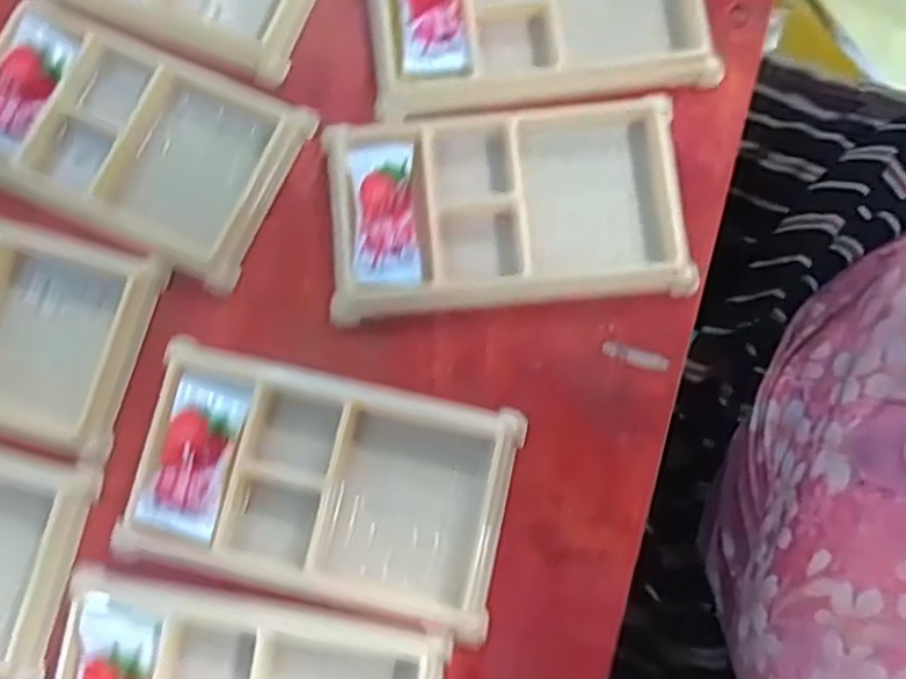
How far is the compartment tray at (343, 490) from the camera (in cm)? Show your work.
Opposite edges: (141, 450), (500, 531)
True size ≈ 13.4 cm
Size in the image = √((500 − 141)² + (531 − 450)²) = 368 px
Focal length ≈ 770 px
Distance = focal length × true size / size in the image = 770 × 13.4 / 368 = 28.0 cm
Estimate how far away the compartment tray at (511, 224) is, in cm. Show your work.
Opposite edges: (332, 226), (680, 193)
True size ≈ 13.5 cm
Size in the image = √((680 − 332)² + (226 − 193)²) = 350 px
Distance = focal length × true size / size in the image = 770 × 13.5 / 350 = 29.7 cm
